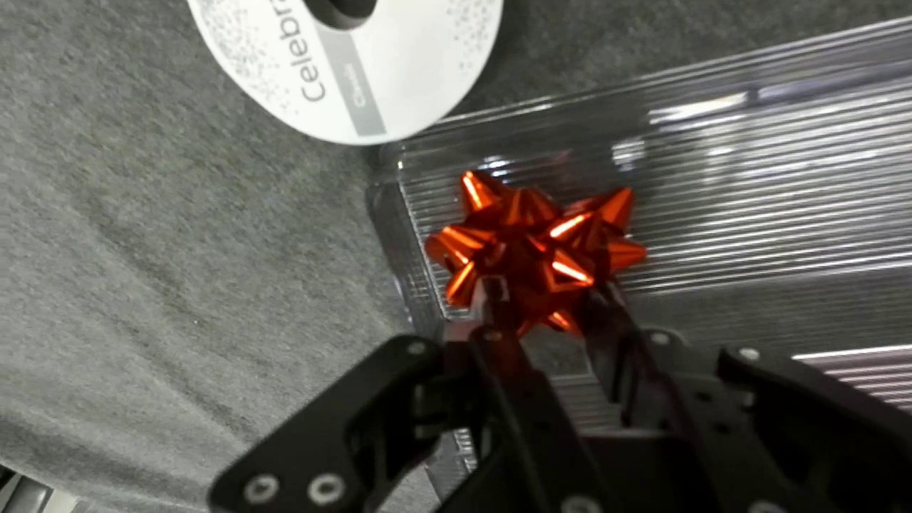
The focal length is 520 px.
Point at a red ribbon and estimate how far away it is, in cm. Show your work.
Position in the image: (534, 239)
Edges: (425, 245), (622, 269)
Apparent size = sqrt((622 - 425)**2 + (269 - 245)**2) = 198 px
True size ~ 6.4 cm
Distance from the camera = focal length * true size / apparent size = 520 * 6.4 / 198 = 16.8 cm
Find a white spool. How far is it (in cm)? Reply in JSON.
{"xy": [348, 78], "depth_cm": 14.3}
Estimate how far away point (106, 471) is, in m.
0.305
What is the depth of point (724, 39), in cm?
14.2
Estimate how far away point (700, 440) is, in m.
0.086
